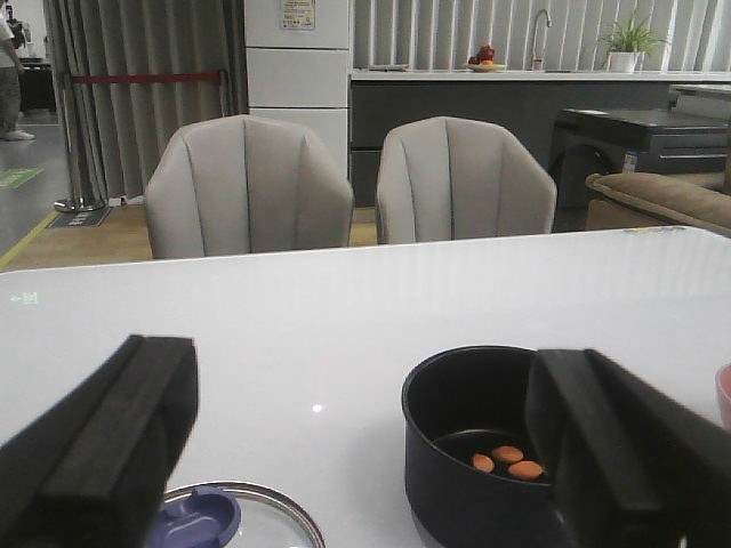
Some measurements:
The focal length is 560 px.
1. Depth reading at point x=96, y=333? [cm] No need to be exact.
68
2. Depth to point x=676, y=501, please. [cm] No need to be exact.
7
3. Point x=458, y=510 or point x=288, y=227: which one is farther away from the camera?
point x=288, y=227
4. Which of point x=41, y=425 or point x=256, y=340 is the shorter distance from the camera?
point x=41, y=425
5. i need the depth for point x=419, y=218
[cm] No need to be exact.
137
